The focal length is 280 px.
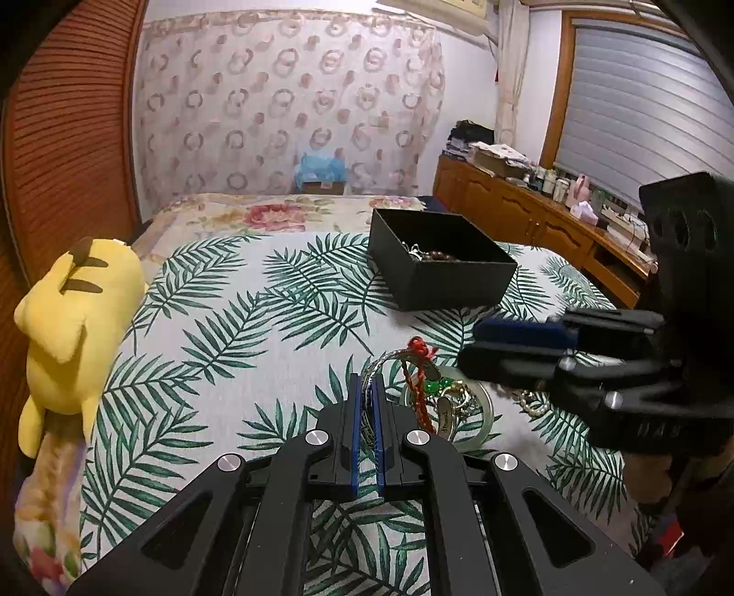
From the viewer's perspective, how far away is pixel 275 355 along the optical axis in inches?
8.20

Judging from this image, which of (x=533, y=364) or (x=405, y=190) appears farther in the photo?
(x=405, y=190)

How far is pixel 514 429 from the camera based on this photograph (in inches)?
7.08

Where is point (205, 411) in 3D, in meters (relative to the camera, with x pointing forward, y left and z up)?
(0.161, 0.109, -0.067)

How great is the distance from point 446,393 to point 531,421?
8.0 cm

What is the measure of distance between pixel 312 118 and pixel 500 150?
4.350ft

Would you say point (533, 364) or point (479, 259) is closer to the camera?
point (533, 364)

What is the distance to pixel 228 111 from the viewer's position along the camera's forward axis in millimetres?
1401

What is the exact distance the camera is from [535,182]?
1.534 meters

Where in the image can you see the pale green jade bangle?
(485, 407)

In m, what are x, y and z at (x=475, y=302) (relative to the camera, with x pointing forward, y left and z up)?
(0.286, -0.116, 0.010)

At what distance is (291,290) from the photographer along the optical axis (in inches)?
10.72

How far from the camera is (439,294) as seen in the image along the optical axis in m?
0.264

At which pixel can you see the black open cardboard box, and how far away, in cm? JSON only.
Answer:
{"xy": [441, 271], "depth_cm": 24.3}

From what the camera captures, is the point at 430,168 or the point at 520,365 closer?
the point at 520,365

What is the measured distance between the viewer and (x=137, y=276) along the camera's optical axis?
1.526 ft

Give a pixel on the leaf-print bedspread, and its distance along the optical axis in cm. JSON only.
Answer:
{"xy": [220, 330], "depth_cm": 21.7}

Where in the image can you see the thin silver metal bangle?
(390, 360)

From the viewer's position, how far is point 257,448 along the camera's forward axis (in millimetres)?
149

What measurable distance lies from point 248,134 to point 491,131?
1.846 meters

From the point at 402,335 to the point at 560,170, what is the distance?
82.43 inches
